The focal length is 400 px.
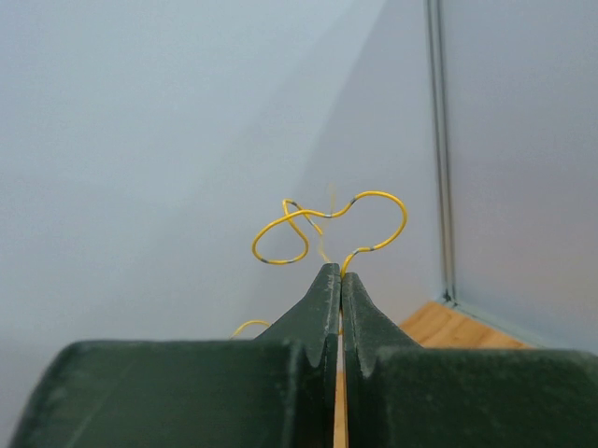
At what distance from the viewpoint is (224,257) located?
73.4cm

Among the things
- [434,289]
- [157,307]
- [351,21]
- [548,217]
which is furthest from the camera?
[434,289]

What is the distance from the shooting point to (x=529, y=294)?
37.15 inches

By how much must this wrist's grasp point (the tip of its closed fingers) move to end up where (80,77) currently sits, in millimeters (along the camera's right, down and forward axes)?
(-294, -208, 401)

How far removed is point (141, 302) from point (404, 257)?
2.071 ft

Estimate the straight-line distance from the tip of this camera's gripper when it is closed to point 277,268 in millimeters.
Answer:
665

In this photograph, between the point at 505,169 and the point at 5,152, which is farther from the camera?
the point at 505,169

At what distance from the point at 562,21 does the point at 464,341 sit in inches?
28.66

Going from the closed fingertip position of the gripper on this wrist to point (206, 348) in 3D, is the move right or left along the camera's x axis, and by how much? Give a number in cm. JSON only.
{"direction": "left", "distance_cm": 2.4}

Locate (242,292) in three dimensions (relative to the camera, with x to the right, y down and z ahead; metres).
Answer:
(-0.104, 0.130, 0.775)

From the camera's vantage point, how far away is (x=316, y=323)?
0.09 m

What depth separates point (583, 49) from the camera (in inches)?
26.00

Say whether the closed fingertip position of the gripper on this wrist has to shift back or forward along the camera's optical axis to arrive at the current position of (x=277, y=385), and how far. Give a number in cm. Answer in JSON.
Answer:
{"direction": "back", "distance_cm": 11.3}

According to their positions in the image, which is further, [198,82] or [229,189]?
[229,189]

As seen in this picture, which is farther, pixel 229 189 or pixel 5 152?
pixel 229 189

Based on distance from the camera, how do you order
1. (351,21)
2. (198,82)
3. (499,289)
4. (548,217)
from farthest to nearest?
(499,289)
(548,217)
(351,21)
(198,82)

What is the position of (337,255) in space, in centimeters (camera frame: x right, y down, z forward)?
(8.8, 7.0, 89.8)

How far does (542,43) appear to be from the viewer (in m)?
0.71

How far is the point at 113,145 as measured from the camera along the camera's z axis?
0.59m

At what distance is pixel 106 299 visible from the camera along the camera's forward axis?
0.64m

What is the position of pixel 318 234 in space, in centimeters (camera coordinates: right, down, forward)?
(4.2, 2.3, 84.6)

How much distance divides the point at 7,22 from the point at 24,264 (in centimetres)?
29.5

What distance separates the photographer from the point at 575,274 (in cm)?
82.7

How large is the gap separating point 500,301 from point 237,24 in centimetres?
90.7

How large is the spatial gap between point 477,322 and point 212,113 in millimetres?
835

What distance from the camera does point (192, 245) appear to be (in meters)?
0.69

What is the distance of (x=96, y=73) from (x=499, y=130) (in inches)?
30.17
